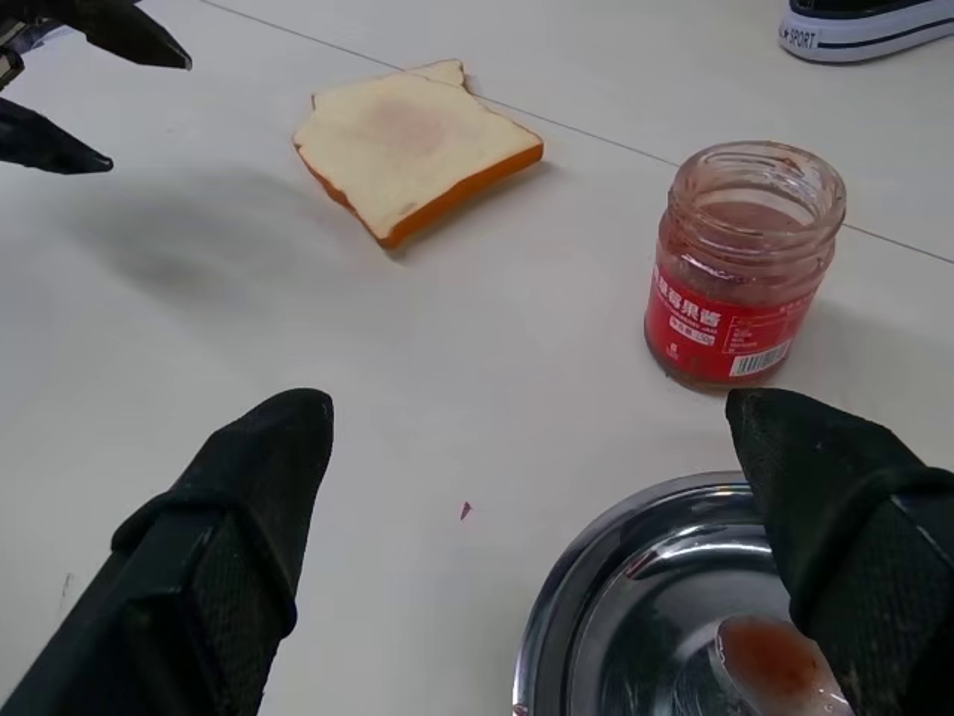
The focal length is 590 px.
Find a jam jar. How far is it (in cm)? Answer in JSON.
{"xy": [753, 215], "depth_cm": 19.2}
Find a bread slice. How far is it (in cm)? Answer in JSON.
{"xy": [403, 145], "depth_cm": 36.2}
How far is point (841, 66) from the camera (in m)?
0.375
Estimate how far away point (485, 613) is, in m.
0.198
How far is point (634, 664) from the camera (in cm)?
17.7
